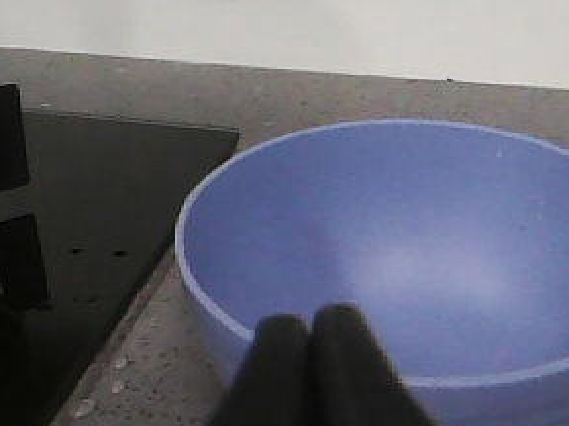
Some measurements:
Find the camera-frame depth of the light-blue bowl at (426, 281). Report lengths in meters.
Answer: 0.360m
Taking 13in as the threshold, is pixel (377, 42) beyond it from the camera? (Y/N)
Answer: Y
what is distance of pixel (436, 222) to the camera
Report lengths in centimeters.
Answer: 36.1cm
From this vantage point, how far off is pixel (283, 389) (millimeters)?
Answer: 94mm
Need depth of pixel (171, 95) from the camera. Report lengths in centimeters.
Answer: 56.3cm
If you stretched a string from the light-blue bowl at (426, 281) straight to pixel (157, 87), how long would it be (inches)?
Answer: 10.5in
